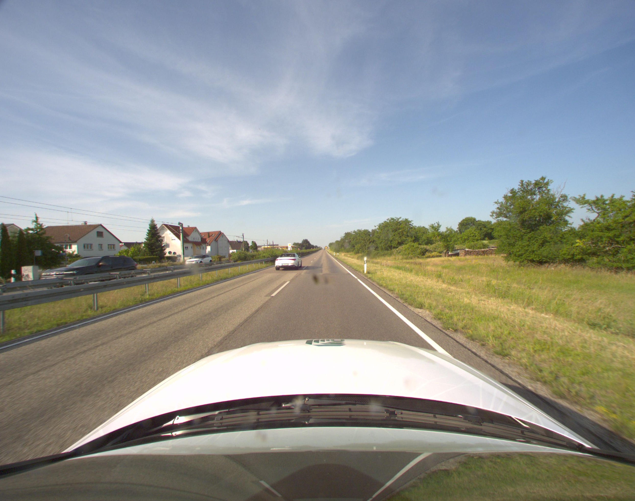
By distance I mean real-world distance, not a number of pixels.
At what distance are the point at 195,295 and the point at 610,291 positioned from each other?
17.2 meters

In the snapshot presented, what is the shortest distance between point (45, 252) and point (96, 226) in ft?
83.1

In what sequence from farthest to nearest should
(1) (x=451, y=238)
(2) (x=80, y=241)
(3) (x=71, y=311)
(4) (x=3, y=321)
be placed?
(2) (x=80, y=241), (1) (x=451, y=238), (3) (x=71, y=311), (4) (x=3, y=321)

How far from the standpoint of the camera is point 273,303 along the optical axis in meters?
7.05

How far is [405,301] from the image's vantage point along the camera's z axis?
721 centimetres

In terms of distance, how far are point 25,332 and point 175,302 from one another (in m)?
2.96

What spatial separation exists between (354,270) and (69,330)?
52.8ft

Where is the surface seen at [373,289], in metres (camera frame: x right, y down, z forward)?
(2.02, 1.54, 9.21)

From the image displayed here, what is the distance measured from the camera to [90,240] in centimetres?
5078

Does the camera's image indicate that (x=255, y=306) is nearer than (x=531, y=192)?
Yes

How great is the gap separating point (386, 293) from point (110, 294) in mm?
9905

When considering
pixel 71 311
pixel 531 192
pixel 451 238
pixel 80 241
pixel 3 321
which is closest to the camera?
pixel 3 321

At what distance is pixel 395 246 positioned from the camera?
6422 centimetres

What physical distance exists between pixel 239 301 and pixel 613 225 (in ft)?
62.8

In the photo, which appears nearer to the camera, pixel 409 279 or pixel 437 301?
pixel 437 301

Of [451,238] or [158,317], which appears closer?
[158,317]

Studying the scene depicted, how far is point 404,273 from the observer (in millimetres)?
17047

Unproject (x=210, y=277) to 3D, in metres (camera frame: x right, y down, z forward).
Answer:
(-6.71, 1.70, 14.35)

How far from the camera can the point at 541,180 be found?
64.4 feet

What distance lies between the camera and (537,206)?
56.5ft

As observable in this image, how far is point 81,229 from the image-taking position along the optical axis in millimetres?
51444

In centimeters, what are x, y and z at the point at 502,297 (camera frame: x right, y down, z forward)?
(683, 178, 896)

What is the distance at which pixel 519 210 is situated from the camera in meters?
17.3
